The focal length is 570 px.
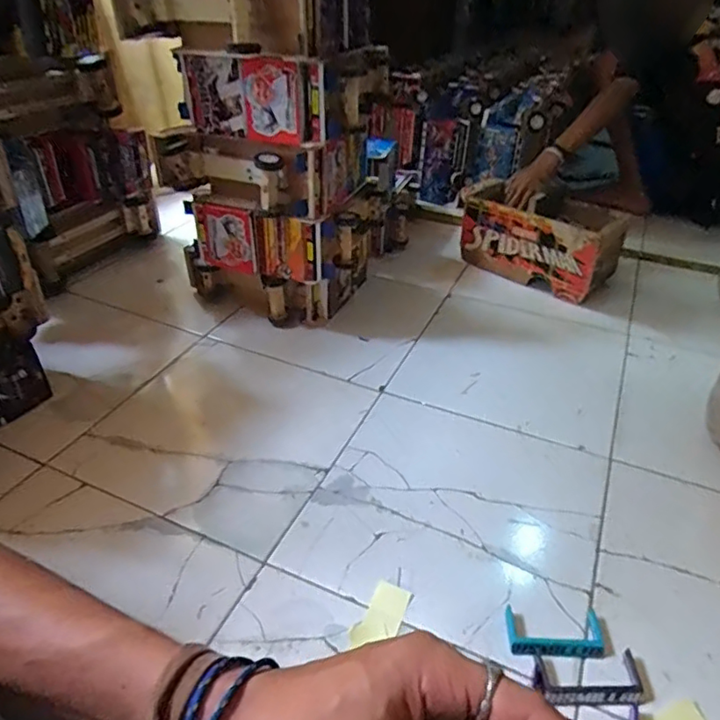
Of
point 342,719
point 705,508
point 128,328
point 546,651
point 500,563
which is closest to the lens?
point 342,719

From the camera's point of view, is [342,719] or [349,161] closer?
[342,719]

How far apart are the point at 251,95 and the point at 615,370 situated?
0.800m

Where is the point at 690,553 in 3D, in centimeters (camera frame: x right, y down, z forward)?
(44.2, 25.9, 76.0)

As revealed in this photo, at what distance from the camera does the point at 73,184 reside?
121.9cm

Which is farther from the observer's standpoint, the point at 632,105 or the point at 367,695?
the point at 632,105

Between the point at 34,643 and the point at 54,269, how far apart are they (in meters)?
1.159

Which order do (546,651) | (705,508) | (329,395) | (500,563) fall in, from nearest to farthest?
(546,651)
(500,563)
(705,508)
(329,395)

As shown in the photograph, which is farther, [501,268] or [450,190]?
[450,190]

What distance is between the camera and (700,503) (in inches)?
32.58

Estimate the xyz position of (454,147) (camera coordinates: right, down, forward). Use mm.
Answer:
(255, -573, 1536)

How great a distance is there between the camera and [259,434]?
947 millimetres

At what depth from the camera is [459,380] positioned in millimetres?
1046

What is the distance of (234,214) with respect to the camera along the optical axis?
3.387ft

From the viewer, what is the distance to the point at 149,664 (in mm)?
241

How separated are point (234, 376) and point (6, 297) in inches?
15.08

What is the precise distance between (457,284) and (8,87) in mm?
970

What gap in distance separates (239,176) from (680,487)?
87.5 centimetres

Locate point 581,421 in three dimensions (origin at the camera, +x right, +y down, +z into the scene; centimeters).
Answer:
(37.5, 10.5, 96.0)

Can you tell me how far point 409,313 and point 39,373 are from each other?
0.708 meters

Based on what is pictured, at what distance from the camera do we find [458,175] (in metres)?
1.567

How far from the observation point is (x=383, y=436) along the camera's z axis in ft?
3.081

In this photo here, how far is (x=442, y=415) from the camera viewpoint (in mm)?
983
